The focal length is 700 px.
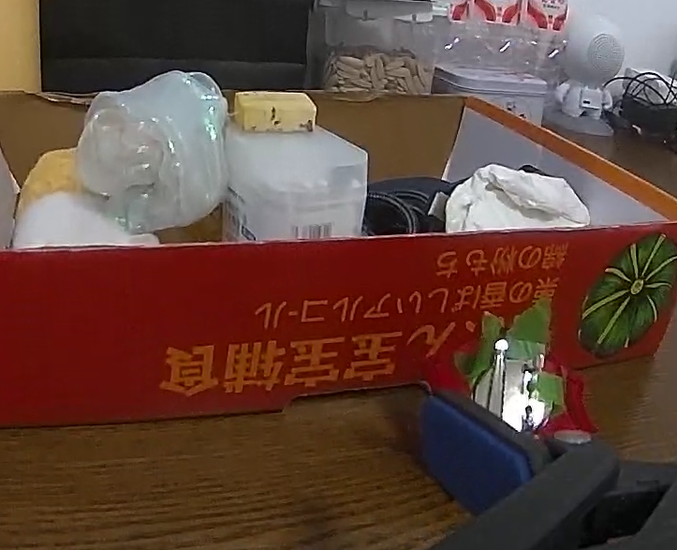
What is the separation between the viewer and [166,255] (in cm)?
20.6

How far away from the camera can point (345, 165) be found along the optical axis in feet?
0.88

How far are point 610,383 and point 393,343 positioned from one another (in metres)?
0.12

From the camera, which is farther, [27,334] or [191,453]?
[191,453]

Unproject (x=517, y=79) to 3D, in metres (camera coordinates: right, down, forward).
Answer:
(0.180, -0.186, 0.653)

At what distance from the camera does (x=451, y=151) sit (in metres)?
0.49

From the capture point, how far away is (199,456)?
229 millimetres

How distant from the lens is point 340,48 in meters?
0.59

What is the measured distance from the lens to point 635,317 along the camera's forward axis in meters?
0.30

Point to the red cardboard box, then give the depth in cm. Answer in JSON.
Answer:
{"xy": [299, 320], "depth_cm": 23.5}

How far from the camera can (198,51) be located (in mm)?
561

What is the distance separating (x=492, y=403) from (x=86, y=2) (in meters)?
0.47

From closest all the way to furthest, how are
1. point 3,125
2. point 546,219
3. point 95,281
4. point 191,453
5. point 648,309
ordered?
point 95,281
point 191,453
point 648,309
point 546,219
point 3,125

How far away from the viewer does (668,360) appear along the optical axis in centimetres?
32.2

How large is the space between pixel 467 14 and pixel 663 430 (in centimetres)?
53.1

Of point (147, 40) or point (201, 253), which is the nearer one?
point (201, 253)

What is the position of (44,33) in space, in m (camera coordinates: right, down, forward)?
(-0.238, -0.200, 0.517)

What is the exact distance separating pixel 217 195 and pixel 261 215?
0.069ft
